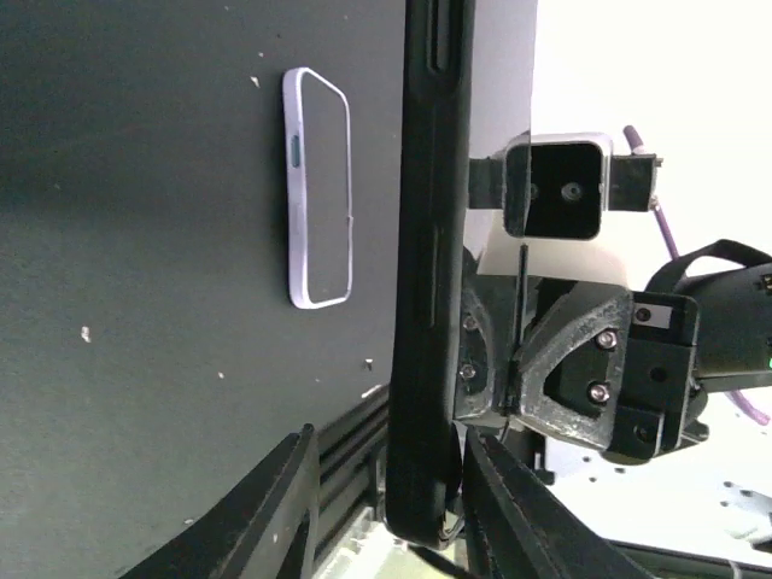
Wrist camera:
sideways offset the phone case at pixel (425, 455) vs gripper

Right 7 mm

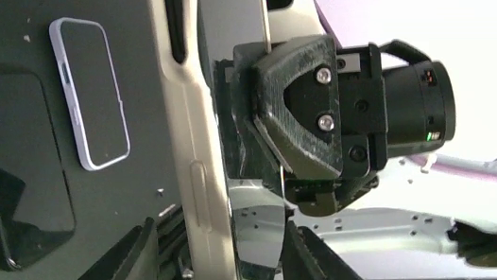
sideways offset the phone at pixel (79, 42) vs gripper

Left 143 mm

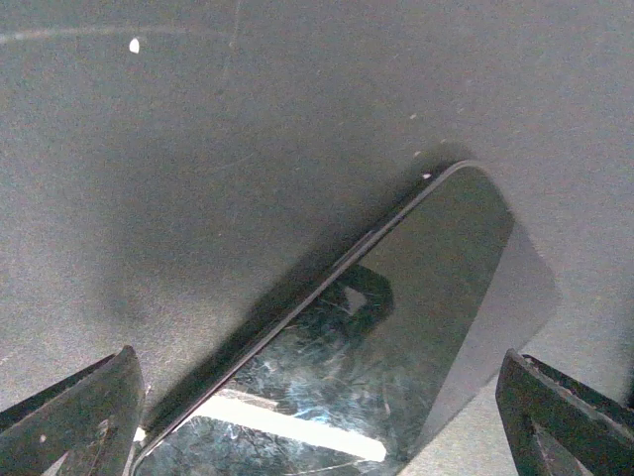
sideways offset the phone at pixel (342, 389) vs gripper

Right 7 mm

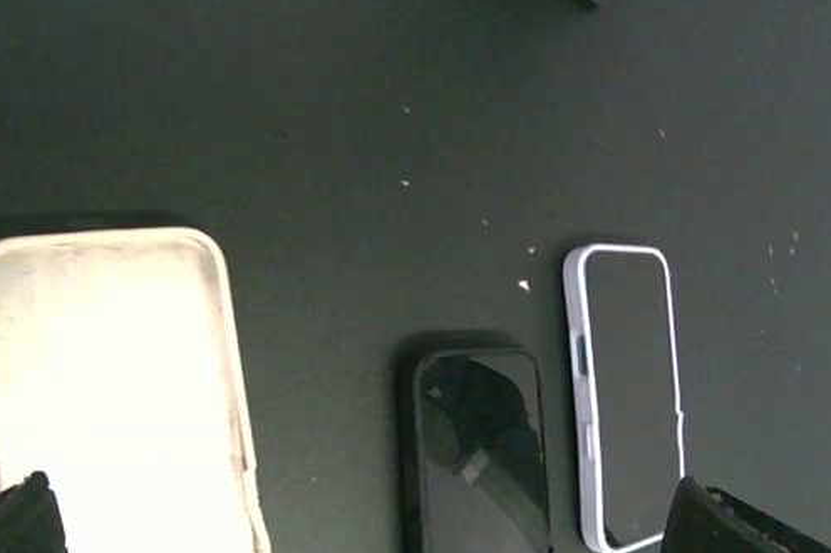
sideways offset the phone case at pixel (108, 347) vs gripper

Left 82 mm

